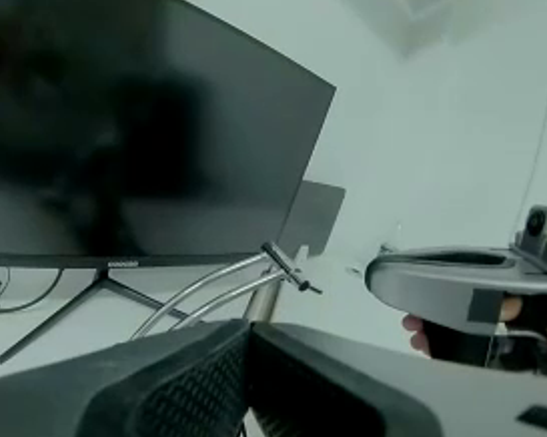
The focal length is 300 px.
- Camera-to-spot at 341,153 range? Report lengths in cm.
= 94.1
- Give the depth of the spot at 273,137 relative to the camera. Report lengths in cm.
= 47.0
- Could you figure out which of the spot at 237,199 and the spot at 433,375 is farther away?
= spot at 237,199
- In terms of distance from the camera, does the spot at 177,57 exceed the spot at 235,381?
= yes
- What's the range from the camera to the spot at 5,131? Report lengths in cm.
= 22.6
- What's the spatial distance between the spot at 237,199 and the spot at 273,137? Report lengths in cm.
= 11.6
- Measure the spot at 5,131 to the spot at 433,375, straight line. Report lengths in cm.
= 36.4
